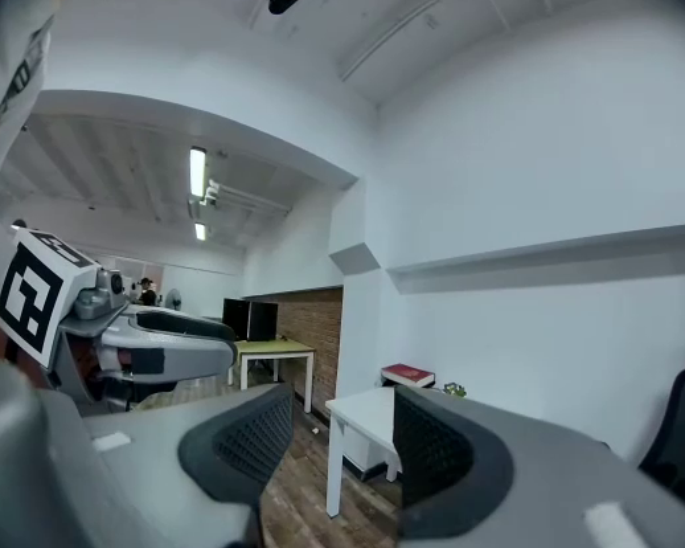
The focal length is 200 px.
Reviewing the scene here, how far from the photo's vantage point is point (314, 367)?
204.5 centimetres

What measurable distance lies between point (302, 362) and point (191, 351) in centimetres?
236.4

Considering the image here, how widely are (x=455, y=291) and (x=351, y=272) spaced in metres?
0.727

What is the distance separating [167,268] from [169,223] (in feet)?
3.959

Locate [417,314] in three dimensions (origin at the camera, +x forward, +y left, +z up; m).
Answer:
(1.152, -0.458, -0.243)

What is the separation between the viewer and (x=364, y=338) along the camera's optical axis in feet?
4.071

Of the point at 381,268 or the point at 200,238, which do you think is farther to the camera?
the point at 200,238

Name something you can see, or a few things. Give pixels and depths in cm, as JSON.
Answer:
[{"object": "case", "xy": [407, 376], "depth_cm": 94.6}]

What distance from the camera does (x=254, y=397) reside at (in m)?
0.071

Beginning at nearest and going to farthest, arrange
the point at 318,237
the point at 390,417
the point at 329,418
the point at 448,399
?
1. the point at 448,399
2. the point at 390,417
3. the point at 329,418
4. the point at 318,237

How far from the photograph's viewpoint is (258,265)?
4.198 metres

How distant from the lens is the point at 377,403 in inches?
32.05

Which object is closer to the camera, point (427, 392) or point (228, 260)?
point (427, 392)

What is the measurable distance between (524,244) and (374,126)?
59.79 inches

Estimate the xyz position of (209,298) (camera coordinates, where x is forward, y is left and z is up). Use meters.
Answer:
(4.917, 3.691, -0.628)

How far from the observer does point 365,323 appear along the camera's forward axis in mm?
1253

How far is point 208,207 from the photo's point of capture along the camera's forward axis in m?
3.193

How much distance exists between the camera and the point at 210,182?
237.9 centimetres
